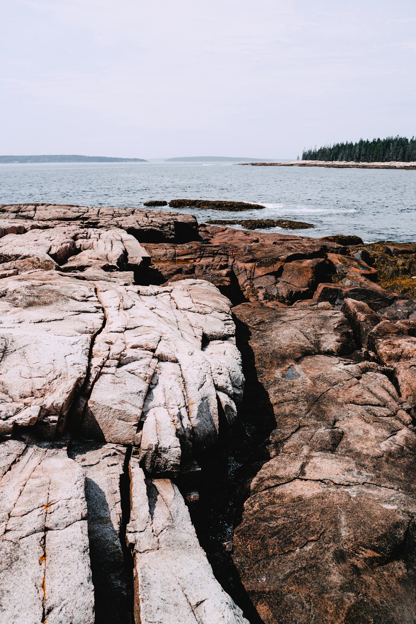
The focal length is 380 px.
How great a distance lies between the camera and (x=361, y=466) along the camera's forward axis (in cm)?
693

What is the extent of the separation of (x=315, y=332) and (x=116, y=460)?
776 cm

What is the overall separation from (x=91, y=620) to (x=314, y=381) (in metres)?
7.05

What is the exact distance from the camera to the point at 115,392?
6.46 m

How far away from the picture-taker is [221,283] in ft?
50.4

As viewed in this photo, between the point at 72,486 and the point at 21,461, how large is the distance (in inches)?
35.6

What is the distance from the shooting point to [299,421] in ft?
27.1

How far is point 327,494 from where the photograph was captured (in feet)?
20.6

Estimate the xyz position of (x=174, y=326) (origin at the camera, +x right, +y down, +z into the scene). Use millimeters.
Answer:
(-841, 361, 9586)

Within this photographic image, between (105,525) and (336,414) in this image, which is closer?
(105,525)

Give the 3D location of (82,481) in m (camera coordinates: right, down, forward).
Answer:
(-1.59, 2.14, 4.82)

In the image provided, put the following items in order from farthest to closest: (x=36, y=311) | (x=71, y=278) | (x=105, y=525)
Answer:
(x=71, y=278)
(x=36, y=311)
(x=105, y=525)

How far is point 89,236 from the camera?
17.4 m

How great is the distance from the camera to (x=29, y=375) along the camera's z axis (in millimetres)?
6023

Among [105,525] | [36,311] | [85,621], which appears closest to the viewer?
[85,621]

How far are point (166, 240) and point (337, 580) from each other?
21.4m

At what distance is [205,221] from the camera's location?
37594 millimetres

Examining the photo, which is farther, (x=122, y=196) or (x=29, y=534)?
(x=122, y=196)

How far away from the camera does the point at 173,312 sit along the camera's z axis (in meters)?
10.6

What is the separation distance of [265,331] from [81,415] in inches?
283

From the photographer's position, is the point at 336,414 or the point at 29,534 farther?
the point at 336,414

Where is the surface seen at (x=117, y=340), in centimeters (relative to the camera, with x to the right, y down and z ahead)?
(-181, 58, 765)

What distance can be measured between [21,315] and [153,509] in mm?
4800
